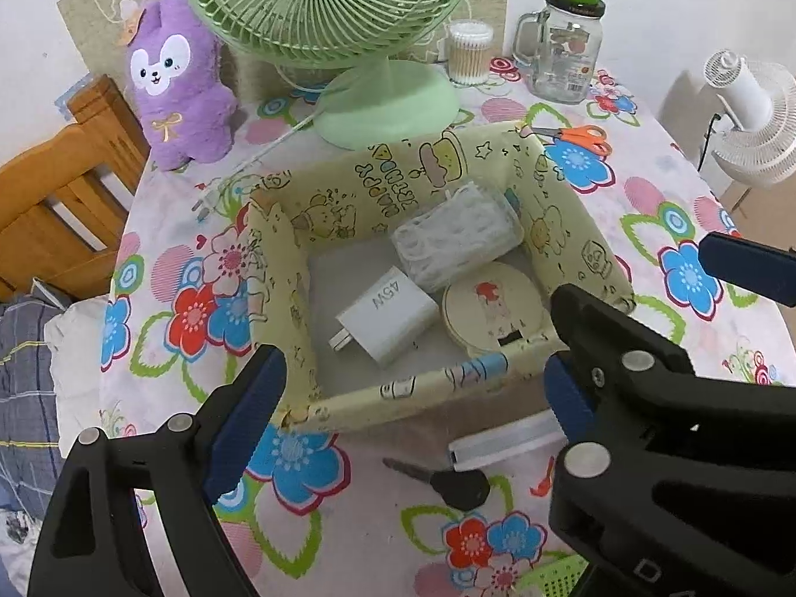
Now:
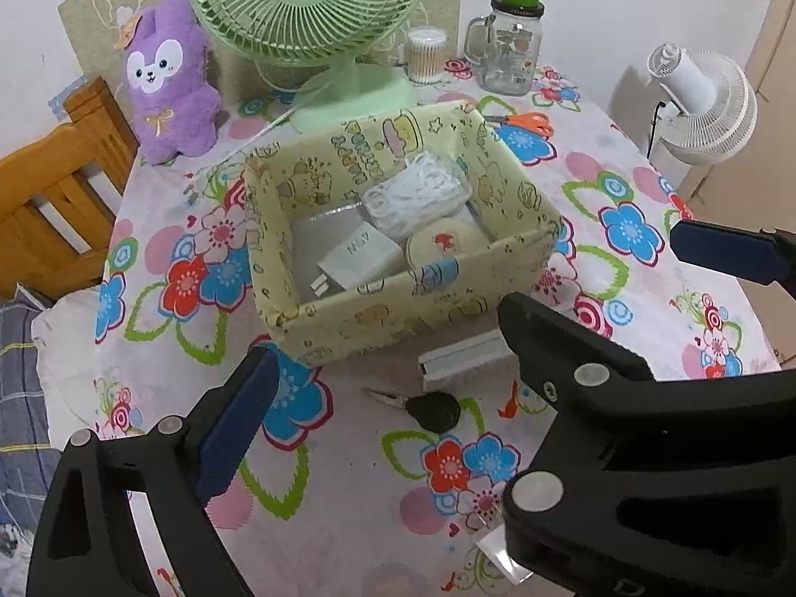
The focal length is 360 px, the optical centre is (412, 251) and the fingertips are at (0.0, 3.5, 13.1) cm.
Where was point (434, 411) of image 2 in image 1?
[461, 487]
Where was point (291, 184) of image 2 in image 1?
[308, 217]
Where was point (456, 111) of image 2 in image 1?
[510, 135]
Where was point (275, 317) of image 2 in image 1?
[281, 416]
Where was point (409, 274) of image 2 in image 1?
[446, 373]
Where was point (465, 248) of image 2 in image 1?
[511, 308]
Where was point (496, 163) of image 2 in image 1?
[557, 209]
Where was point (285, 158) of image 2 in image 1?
[299, 189]
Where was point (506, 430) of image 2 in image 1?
[535, 509]
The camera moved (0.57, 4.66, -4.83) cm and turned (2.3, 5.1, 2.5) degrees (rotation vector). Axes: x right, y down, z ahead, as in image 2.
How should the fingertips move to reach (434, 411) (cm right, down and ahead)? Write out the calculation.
Same point in image 1: (461, 487)
Lens distortion: too large to triangulate
Depth by eye ≈ 24.1 cm
Right of the camera ≈ 1.6 cm
Down from the camera ≈ 11.5 cm
From the fingertips = (right, down, depth) - fingertips = (1.6, 11.5, 24.1) - (0.0, 3.5, 13.1) = (1.6, 8.0, 11.0) cm
Between the fingers? no
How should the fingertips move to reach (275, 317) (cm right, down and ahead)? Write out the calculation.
Same point in image 1: (281, 416)
Lens distortion: too large to triangulate
Depth by eye ≈ 17.8 cm
Right of the camera ≈ -7.3 cm
Down from the camera ≈ 3.5 cm
From the fingertips = (right, down, depth) - fingertips = (-7.3, 3.5, 17.8) - (0.0, 3.5, 13.1) = (-7.3, 0.0, 4.7) cm
Between the fingers? no
